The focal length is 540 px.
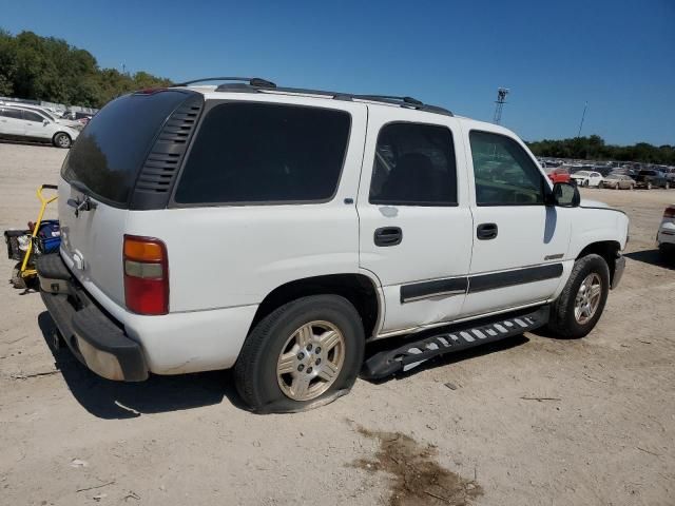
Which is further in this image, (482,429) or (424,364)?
(424,364)

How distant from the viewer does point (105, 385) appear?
3518 mm

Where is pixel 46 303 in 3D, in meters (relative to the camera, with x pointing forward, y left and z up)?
(3.47, 1.88, -0.32)

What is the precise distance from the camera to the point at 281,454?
2971 mm

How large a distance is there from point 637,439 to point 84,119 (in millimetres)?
41337

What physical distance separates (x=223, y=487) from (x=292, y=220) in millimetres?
1411

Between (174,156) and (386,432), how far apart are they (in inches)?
80.1

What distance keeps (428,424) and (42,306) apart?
3465mm

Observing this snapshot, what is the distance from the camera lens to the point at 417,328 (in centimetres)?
380

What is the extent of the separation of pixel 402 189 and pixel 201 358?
5.40ft

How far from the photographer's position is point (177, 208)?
2.64m

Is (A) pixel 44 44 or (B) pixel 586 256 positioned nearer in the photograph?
(B) pixel 586 256

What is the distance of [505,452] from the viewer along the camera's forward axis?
10.6 ft

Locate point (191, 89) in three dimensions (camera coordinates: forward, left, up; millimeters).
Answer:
(3008, 816, 917)

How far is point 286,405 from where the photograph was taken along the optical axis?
10.9ft

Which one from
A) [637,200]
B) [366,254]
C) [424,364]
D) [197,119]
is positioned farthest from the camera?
[637,200]

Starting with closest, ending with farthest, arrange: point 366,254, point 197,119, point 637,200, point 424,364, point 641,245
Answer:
point 197,119, point 366,254, point 424,364, point 641,245, point 637,200

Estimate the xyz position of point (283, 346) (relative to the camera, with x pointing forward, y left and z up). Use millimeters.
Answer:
(3131, 316, -543)

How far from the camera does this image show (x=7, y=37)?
71250mm

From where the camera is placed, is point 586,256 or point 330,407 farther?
point 586,256

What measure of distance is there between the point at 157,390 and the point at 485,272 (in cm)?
245

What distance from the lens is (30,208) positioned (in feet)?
29.0

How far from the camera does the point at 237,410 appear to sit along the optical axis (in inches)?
132
